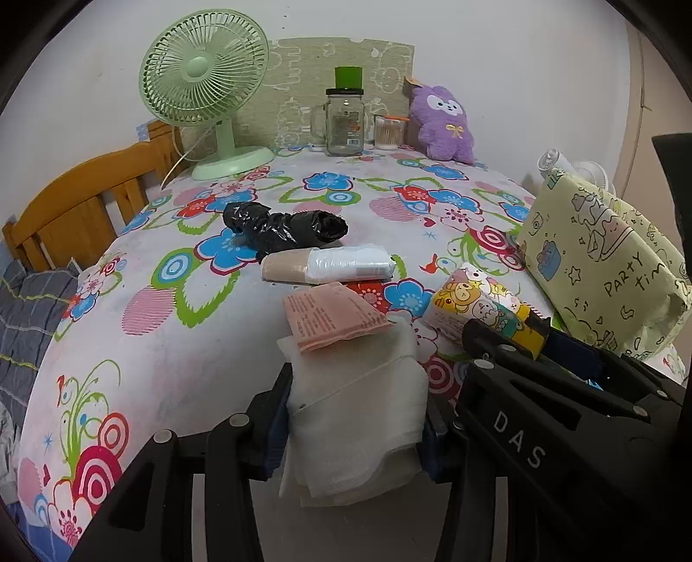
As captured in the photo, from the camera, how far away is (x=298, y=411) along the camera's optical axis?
0.301 feet

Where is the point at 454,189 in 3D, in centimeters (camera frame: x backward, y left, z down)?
(-35.5, -16.0, -17.0)

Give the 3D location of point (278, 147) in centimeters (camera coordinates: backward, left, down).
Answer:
(-55.0, 17.0, -37.4)

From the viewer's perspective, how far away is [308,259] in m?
0.19

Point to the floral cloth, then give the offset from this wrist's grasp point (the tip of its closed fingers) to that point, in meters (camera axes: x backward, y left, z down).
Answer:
(152, 346), offset (-0.018, 0.139, -0.003)

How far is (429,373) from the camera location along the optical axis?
14.3 centimetres

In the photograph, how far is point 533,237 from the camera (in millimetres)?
193

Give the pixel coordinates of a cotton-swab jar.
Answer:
[387,132]

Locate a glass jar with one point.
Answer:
(344, 126)

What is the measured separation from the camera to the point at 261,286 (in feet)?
0.63

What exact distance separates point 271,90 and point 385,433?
666 millimetres

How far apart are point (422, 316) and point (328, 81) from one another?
59.5 cm

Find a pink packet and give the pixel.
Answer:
(333, 320)

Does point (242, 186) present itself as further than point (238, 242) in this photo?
Yes

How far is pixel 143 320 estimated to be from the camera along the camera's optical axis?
16.5 cm

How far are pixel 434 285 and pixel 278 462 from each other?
0.16m

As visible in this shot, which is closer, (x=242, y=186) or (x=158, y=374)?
(x=158, y=374)

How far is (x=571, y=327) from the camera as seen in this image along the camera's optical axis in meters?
0.15

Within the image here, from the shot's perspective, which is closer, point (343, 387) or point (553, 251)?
point (343, 387)

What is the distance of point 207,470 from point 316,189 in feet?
1.12

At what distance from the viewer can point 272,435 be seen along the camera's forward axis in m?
0.07

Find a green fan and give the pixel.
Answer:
(203, 78)

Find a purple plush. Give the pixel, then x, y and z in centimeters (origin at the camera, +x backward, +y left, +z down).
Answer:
(441, 126), at (-45.4, -19.9, -37.7)
